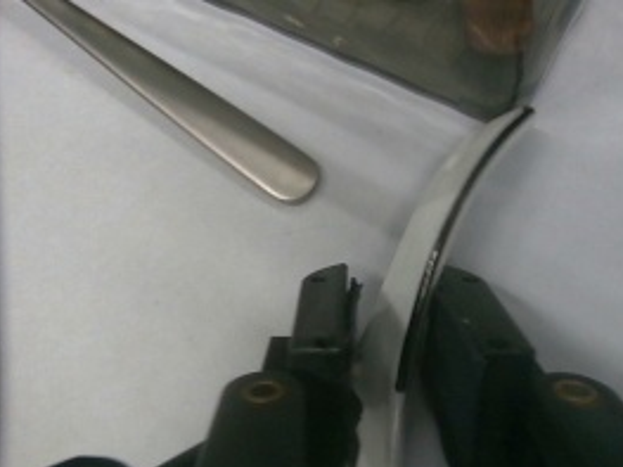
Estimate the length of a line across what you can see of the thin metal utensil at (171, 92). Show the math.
Physical span: about 1.1 cm
Endpoints: (160, 110), (183, 74)
Apparent span = sqrt((183 - 160)^2 + (110 - 74)^2) = 43 px
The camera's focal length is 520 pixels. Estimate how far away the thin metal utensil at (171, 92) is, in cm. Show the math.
Distance = focal length * physical span / apparent span = 520 * 1.1 / 43 = 13.3 cm
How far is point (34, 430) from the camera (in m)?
0.11
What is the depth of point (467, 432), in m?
0.07
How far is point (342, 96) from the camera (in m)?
0.13
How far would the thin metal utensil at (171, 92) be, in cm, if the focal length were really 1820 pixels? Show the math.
Distance = focal length * physical span / apparent span = 1820 * 1.1 / 43 = 46.6 cm
